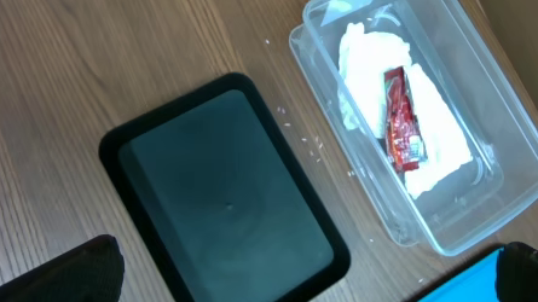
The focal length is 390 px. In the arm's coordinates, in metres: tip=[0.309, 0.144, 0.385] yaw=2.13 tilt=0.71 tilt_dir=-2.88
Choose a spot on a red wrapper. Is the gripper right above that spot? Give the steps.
Red wrapper: at (405, 150)
Going straight down, the gripper lands at: (231, 216)
Gap right in the image ≈ 0.210 m
Gap up in the image ≈ 0.082 m
Image right, in the arm's axes = (cos(yaw), sin(yaw)) = (cos(2.13), sin(2.13)) = (-0.531, 0.848)
Image up, in the arm's axes = (-sin(yaw), cos(yaw)) = (-0.848, -0.531)
Move = gap right × image right + gap up × image up = 0.210 × (-0.531, 0.848) + 0.082 × (-0.848, -0.531) = (-0.181, 0.135) m
Goal = tip + move = (0.309, 0.144) + (-0.181, 0.135) = (0.128, 0.279) m
Length of the move = √((-0.181)² + 0.135²) = 0.226 m
Lined up (within 0.02 m)? 0.226 ≥ 0.02, so no
